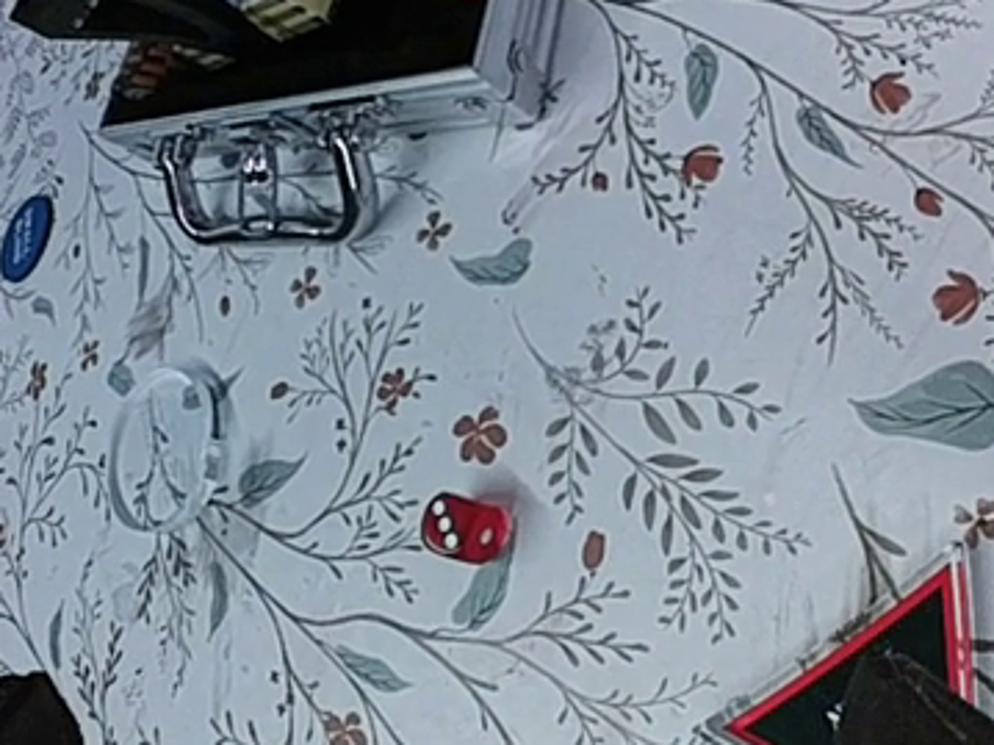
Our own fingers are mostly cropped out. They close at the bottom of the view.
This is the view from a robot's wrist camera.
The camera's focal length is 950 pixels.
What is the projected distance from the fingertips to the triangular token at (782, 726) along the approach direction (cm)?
5.3
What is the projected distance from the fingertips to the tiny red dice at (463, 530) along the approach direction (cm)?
11.7
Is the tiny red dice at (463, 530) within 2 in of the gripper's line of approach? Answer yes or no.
No
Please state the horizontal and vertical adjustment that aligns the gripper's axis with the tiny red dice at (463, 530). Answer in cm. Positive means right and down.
(0.5, 7.5)
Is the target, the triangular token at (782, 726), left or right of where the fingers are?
right
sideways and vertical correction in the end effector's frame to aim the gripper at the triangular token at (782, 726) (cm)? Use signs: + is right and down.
(7.2, 7.9)
